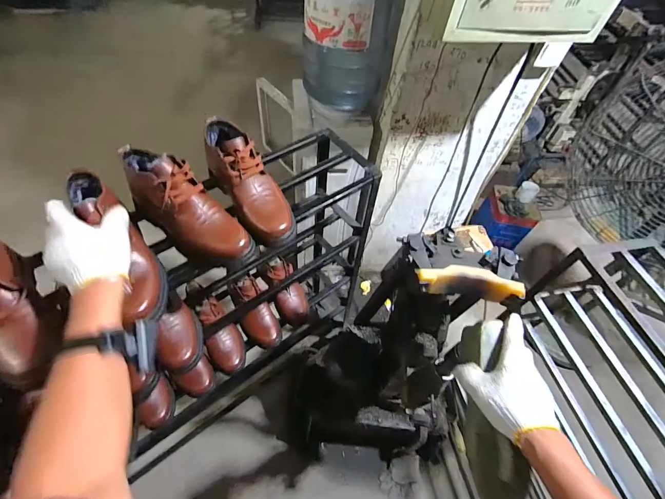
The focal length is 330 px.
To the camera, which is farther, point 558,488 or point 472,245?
point 472,245

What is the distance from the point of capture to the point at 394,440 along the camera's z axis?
1379mm

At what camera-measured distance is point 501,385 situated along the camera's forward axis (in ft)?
1.52

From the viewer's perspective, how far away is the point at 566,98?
2063 millimetres

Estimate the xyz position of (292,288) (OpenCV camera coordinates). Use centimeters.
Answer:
(-12.4, 12.2, 103.1)

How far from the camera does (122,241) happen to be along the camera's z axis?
499 millimetres

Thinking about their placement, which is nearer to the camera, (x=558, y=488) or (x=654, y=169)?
(x=558, y=488)

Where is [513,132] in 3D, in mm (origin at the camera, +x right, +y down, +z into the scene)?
(672, -432, 1227)

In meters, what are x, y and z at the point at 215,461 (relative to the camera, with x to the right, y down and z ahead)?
(-0.454, 0.826, 1.289)

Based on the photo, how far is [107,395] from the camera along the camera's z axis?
0.38 metres

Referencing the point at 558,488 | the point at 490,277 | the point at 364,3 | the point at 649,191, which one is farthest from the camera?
the point at 649,191

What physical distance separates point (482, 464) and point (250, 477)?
113.4 cm

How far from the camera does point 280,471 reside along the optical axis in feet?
4.33

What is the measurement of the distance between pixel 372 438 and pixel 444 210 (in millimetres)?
1046

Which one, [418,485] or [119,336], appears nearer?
[119,336]

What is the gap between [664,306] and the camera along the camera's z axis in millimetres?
751

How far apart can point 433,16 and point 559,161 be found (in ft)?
6.61

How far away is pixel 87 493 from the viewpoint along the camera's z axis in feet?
1.04

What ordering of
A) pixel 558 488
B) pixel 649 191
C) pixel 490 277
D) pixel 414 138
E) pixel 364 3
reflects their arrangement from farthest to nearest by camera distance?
pixel 649 191 → pixel 414 138 → pixel 364 3 → pixel 490 277 → pixel 558 488

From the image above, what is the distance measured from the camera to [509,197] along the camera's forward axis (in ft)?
6.05

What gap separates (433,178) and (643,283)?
0.72 metres

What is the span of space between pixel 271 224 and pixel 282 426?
1081mm

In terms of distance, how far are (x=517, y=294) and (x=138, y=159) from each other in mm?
776
